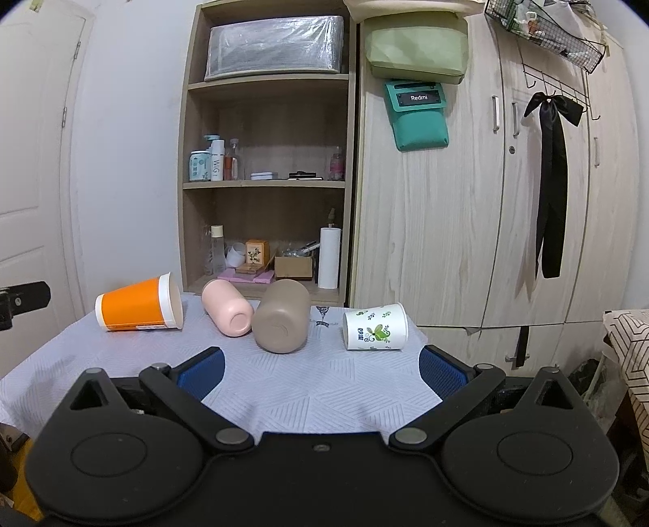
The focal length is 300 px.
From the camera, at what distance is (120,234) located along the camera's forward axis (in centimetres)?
117.4

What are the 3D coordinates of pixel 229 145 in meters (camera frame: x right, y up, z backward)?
(-0.338, 0.492, -0.988)

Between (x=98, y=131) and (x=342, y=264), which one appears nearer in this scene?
(x=342, y=264)

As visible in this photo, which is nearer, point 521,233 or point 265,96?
point 521,233

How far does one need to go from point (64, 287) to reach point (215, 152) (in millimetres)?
1107

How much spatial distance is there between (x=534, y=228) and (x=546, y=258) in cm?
12.2

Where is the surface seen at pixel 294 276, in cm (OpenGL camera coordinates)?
(-8.6, 1.4, -94.8)

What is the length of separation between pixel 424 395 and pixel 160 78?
1.461 metres

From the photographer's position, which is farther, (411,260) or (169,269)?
(169,269)

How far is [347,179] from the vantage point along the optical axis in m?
0.757

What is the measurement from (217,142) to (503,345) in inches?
42.33

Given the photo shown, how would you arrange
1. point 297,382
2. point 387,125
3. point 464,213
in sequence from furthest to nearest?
point 464,213
point 387,125
point 297,382

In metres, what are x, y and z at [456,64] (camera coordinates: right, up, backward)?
(0.293, 0.470, -0.484)

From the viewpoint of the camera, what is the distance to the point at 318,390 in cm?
33.1

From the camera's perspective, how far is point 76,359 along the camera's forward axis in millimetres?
314

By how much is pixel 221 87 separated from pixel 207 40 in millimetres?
217

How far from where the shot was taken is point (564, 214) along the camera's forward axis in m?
0.555

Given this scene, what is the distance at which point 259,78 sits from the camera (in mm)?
677

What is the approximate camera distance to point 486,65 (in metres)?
0.567

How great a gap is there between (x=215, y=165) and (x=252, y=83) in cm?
26.6

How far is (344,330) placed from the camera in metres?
0.434

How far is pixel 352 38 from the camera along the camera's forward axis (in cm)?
63.3

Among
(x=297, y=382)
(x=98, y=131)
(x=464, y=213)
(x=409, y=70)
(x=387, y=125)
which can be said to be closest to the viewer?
(x=297, y=382)
